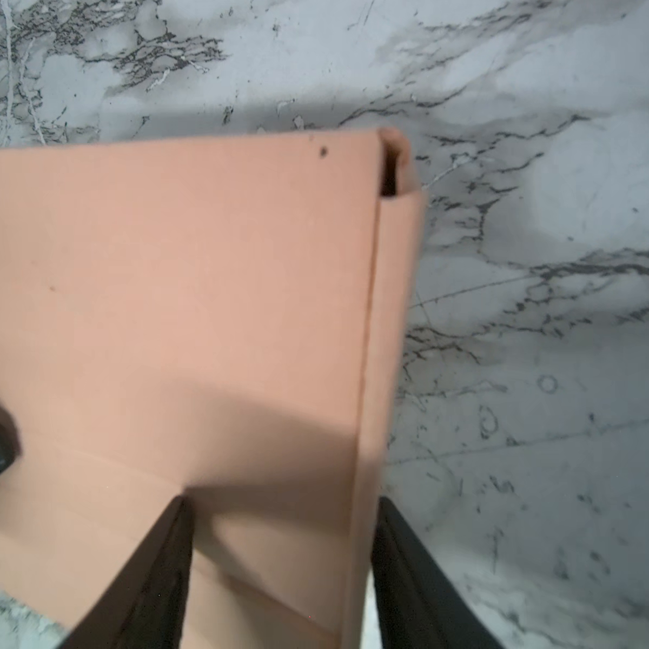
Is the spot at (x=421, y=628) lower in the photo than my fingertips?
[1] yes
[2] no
[1]

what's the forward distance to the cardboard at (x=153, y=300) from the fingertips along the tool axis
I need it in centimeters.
1.1cm

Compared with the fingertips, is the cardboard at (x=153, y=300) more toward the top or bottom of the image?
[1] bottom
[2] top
[2]

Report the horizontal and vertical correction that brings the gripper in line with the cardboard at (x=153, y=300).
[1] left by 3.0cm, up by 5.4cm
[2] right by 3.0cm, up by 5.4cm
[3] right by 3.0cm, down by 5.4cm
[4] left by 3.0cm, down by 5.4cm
[1]

